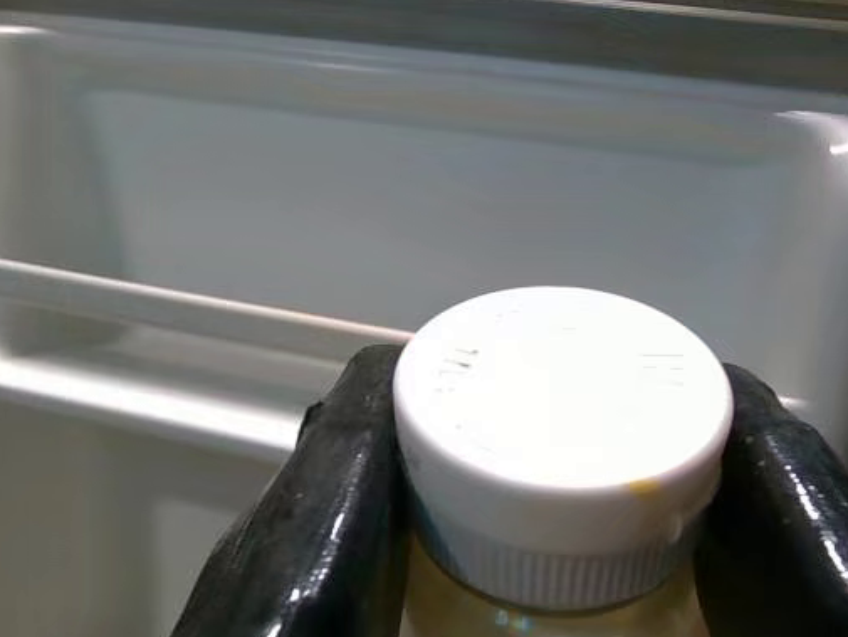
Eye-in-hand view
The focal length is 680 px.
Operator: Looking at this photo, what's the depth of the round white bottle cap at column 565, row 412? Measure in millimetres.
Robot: 69 mm
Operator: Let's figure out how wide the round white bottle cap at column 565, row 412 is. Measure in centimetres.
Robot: 3.2 cm
